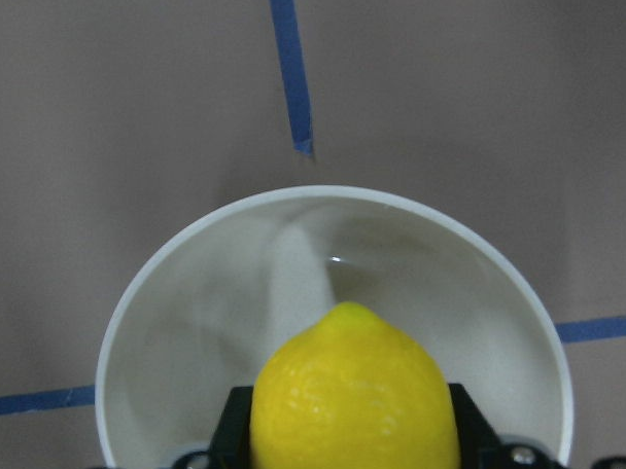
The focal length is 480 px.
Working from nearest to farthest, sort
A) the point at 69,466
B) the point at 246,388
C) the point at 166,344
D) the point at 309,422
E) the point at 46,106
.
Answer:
the point at 309,422 → the point at 246,388 → the point at 166,344 → the point at 46,106 → the point at 69,466

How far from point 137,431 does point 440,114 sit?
17.1 cm

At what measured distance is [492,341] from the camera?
0.652 ft

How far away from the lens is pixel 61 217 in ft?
0.726

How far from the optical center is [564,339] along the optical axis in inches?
8.44

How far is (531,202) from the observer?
20.5 centimetres

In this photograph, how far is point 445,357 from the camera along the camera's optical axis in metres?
0.212

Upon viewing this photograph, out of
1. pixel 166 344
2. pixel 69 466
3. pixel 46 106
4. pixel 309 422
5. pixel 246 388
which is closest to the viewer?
pixel 309 422

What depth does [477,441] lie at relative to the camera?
11.8 centimetres

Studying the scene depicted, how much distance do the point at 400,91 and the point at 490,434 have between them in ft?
0.450

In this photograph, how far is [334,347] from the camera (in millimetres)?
142

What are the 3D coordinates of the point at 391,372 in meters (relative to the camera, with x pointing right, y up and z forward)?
(0.022, -0.039, 0.136)

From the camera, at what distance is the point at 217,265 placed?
0.195 meters

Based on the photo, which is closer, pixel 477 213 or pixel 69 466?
pixel 477 213

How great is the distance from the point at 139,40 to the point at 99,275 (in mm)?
108

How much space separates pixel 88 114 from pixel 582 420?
264 millimetres

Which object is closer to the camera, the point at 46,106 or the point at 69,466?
the point at 46,106

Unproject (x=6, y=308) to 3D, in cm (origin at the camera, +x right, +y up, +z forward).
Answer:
(-14.9, -3.6, 23.2)

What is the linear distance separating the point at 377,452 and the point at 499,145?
13.6cm

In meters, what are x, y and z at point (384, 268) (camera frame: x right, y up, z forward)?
(0.032, -0.015, 0.214)

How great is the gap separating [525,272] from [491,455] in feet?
0.383

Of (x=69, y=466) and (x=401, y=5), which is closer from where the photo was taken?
(x=401, y=5)

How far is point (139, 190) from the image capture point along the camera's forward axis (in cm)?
21.6
